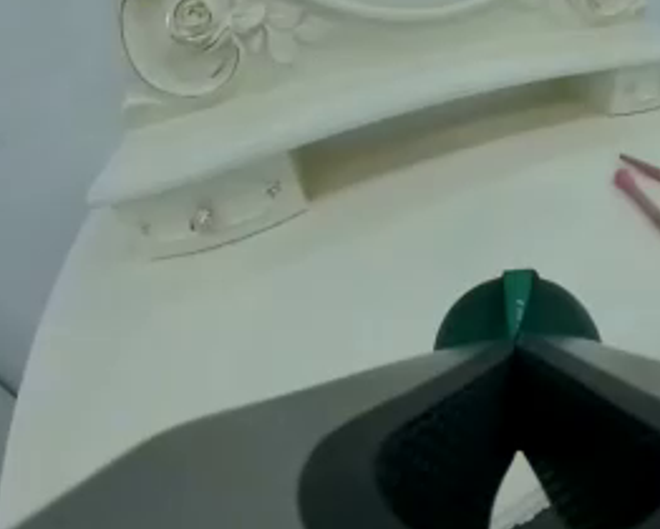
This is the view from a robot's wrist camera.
### Would you say the spot at (376, 364) or the spot at (273, 159) is farther from the camera? Return JSON.
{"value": "spot at (273, 159)"}

### Range to the narrow shelf at (414, 79), in centimeters? Return JSON.
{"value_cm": 35.7}

### Is the spot at (552, 1) less than 55 centimetres away from where the picture was taken? Return JSON.
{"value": true}

### Estimate how far the narrow shelf at (414, 79) lies from the spot at (545, 318) in the physical scene. (in centimeters) Return JSON.
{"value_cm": 32.1}

### Estimate how far from the lens the spot at (563, 270) is. (in centimeters) Return JSON.
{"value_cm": 25.5}

### I want to know how far the spot at (278, 341) is from the camera. (in centimeters) Return JSON.
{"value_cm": 30.8}

### depth from camera for the spot at (421, 248)
(in centimeters) Return JSON.
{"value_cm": 32.4}

